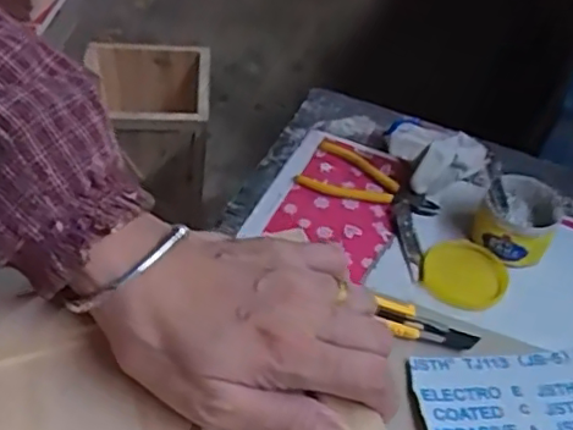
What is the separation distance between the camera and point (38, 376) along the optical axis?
0.957ft

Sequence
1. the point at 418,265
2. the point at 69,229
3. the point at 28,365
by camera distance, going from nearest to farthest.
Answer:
1. the point at 69,229
2. the point at 28,365
3. the point at 418,265

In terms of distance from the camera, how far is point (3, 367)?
290 mm

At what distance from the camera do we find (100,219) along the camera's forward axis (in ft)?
0.863

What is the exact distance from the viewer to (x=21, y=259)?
0.264 meters

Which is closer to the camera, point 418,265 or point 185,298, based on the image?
point 185,298

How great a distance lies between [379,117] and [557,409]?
0.424 metres

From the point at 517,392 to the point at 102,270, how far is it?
438mm

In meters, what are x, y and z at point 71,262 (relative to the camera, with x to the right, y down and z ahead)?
(-0.081, 0.018, 0.260)

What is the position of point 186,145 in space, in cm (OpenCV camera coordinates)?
(-19.5, -13.4, 133.8)

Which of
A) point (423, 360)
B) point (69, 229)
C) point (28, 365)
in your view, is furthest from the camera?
point (423, 360)

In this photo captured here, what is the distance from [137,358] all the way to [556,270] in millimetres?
521

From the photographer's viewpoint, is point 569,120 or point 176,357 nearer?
point 176,357

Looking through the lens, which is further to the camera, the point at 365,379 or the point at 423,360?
the point at 423,360

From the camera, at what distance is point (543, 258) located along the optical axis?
67.9 centimetres

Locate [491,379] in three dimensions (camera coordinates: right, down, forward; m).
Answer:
(0.178, 0.142, 0.592)

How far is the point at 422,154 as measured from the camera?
760 mm

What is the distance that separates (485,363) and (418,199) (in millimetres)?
202

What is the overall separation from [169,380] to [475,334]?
0.418 metres

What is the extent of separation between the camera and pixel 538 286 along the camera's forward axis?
2.184ft

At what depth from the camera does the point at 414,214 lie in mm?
731

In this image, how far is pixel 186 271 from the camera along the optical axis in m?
0.279

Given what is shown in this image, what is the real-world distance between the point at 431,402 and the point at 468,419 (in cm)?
3.2
